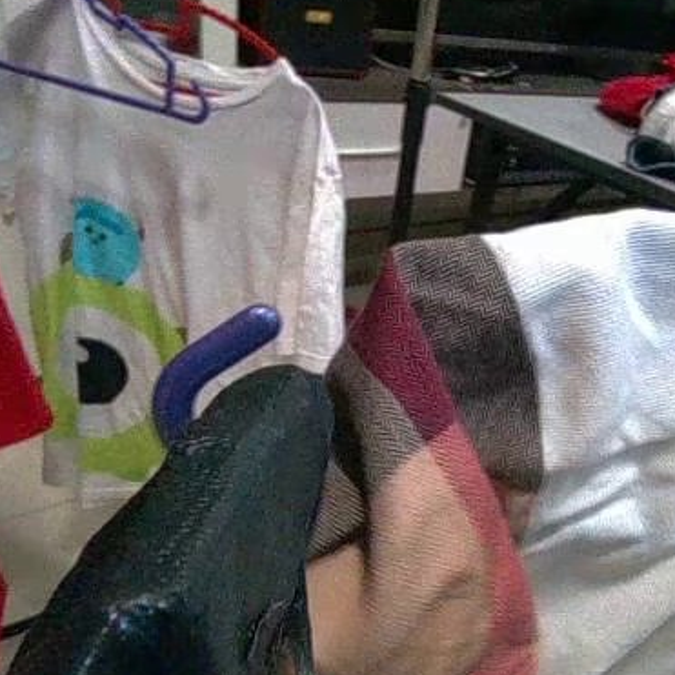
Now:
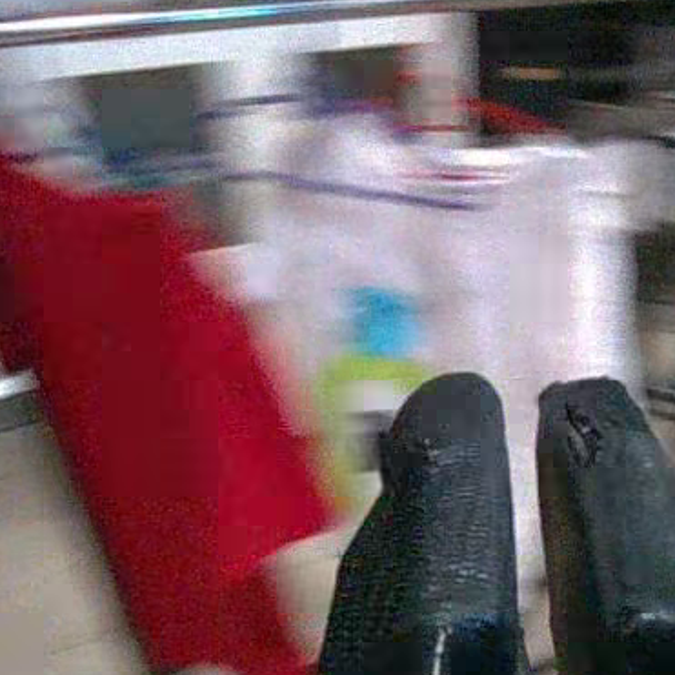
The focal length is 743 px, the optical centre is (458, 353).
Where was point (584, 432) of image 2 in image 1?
on the gripper
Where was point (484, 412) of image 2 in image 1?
on the gripper
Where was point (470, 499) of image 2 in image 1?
on the gripper
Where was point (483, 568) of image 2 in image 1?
on the gripper
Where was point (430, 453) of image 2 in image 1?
on the gripper
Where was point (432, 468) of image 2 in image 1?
on the gripper
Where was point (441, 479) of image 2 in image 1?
on the gripper
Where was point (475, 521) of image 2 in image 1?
on the gripper
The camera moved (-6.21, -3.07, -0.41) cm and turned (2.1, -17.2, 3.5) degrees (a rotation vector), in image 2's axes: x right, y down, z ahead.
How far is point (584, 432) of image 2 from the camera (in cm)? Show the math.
Match in image 1: it moves with the camera, so can't triangulate
Depth: about 8.1 cm
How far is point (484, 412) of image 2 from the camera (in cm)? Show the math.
Match in image 1: it moves with the camera, so can't triangulate
Depth: about 7.8 cm
